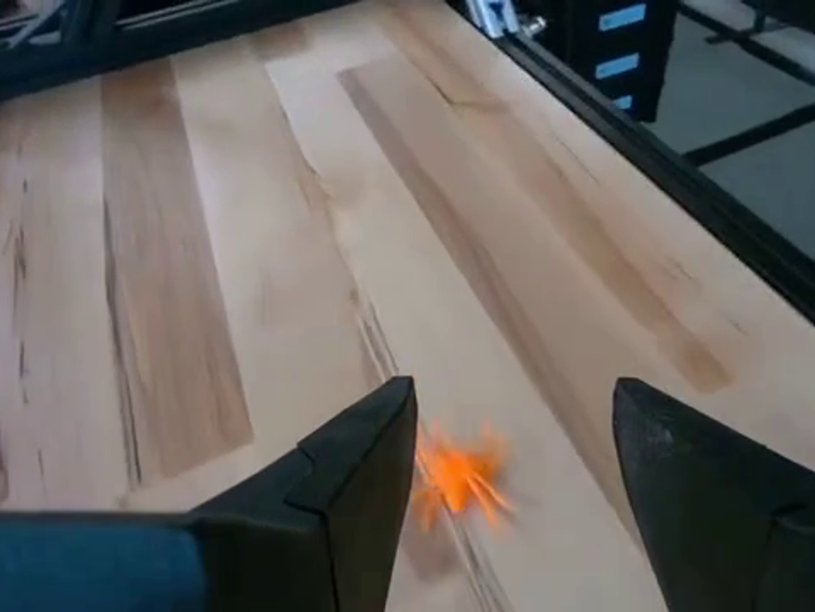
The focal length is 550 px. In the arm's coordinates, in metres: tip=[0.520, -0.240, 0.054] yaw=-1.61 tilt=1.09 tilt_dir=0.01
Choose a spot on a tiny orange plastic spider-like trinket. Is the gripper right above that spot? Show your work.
Tiny orange plastic spider-like trinket: pixel (459, 476)
Where the gripper would land: (529, 524)
Offset right in the picture: about -0.020 m
Offset up in the picture: about 0.014 m
Picture right, in the arm's axes = (cos(yaw), sin(yaw)) = (cos(-1.61), sin(-1.61)) = (-0.039, -0.999)
Picture up, in the arm's axes = (-sin(yaw), cos(yaw)) = (0.999, -0.039)
Move = offset right * picture right + offset up * picture up = -0.020 * (-0.039, -0.999) + 0.014 * (0.999, -0.039) = (0.015, 0.019) m
Target = tip + move = (0.520, -0.240) + (0.015, 0.019) = (0.535, -0.221) m
Length of the move = sqrt(0.015^2 + 0.019^2) = 0.024 m
Lined up (within 0.02 m)? 0.024 >= 0.02, so no
